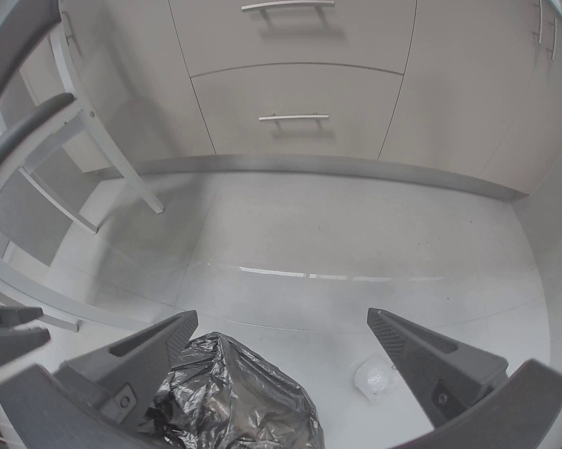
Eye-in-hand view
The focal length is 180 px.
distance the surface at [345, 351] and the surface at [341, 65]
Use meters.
about 0.560 meters
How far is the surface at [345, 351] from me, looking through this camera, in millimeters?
about 299 millimeters
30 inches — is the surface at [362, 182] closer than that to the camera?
yes
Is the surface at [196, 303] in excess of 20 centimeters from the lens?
yes
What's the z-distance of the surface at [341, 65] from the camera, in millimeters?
about 267 millimeters
